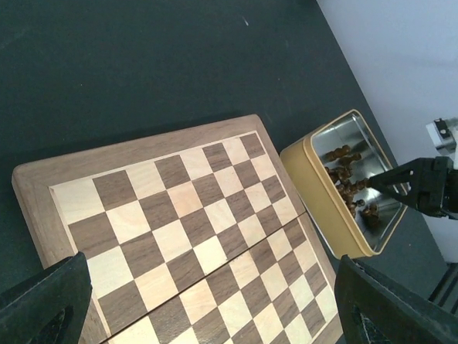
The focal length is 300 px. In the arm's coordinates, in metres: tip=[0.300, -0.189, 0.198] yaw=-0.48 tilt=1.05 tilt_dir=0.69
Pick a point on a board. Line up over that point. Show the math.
Board: at (163, 225)
Going straight down, the gripper lands at: (81, 302)
Gap right in the image ~ 0.053 m
Gap up in the image ~ 0.065 m
Image right, in the arm's axes = (cos(yaw), sin(yaw)) = (cos(-0.48), sin(-0.48)) = (0.887, -0.462)
Image up, in the arm's axes = (-sin(yaw), cos(yaw)) = (0.462, 0.887)
Move = gap right * image right + gap up * image up = 0.053 * (0.887, -0.462) + 0.065 * (0.462, 0.887) = (0.077, 0.033) m
Goal = tip + move = (0.300, -0.189) + (0.077, 0.033) = (0.377, -0.156) m
Length of the move = sqrt(0.077**2 + 0.033**2) = 0.084 m
Lined up before moving (within 0.02 m)? 0.084 >= 0.02, so no
